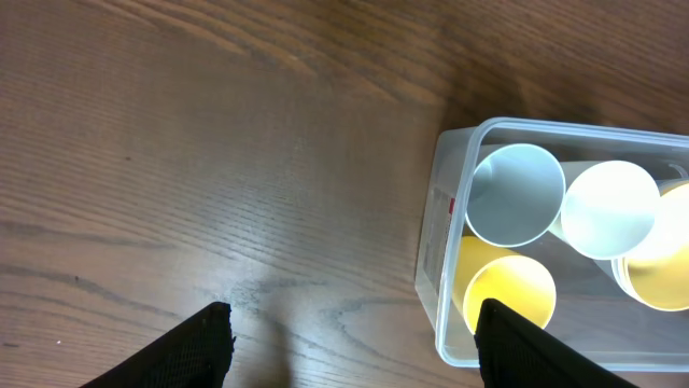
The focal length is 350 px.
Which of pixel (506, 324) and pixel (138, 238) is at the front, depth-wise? pixel (506, 324)
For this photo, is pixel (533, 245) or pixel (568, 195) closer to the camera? pixel (568, 195)
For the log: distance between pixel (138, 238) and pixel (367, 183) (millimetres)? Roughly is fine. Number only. 215
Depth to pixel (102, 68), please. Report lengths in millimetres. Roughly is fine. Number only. 284
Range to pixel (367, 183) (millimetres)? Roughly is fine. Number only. 329
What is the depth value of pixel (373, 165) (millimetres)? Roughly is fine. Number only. 326
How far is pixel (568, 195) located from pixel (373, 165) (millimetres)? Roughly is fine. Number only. 158
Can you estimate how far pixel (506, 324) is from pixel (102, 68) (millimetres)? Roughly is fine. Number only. 341
